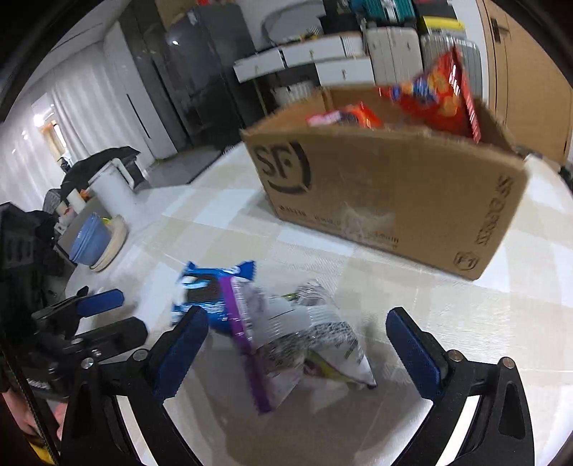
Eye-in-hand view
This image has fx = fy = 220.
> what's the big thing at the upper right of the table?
it's an open cardboard box with some shiny packets in it.
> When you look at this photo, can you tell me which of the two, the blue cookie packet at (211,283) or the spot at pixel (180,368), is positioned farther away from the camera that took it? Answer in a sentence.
The blue cookie packet at (211,283) is more distant.
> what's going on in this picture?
a black gripper is reaching toward a couple of snack packets on a light wooden table, with an open cardboard box holding more packets behind them.
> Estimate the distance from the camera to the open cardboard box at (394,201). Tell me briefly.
Roughly 12.5cm from the viewpoint.
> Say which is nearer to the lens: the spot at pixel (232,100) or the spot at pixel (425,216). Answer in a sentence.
The spot at pixel (425,216) is in front.
